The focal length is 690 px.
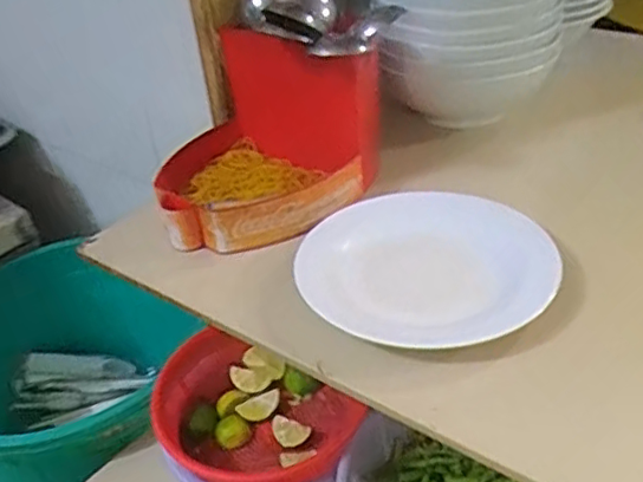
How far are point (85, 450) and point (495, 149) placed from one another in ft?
2.387

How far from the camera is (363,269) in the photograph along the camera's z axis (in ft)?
1.777

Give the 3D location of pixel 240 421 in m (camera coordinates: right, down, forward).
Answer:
(-0.076, 0.170, 0.650)

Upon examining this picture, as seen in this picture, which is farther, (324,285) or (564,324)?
(324,285)

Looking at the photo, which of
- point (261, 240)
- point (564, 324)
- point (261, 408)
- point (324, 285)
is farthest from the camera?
point (261, 408)

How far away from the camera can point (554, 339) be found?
0.460 meters

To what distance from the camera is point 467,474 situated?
590 mm

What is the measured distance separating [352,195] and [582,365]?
25.9 cm

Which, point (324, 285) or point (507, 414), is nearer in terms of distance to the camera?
point (507, 414)

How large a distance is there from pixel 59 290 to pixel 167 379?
38.0 cm

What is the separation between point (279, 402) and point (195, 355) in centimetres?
9.3

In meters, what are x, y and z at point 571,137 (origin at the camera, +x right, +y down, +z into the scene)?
(0.265, -0.110, 0.732)

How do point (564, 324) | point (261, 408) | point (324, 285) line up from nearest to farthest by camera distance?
point (564, 324) < point (324, 285) < point (261, 408)

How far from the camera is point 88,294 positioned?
38.24 inches

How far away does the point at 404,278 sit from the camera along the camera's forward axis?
1.734 ft

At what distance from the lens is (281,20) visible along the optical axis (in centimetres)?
57.2

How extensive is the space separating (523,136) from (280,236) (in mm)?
299

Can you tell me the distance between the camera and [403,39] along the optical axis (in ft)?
2.106

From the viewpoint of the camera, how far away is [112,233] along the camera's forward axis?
24.89 inches

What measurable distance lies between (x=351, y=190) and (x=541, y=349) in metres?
0.238

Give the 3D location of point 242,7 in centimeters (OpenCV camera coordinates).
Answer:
(-7.3, -21.6, 63.8)

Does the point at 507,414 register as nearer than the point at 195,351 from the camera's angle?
Yes

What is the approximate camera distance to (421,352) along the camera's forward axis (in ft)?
1.500
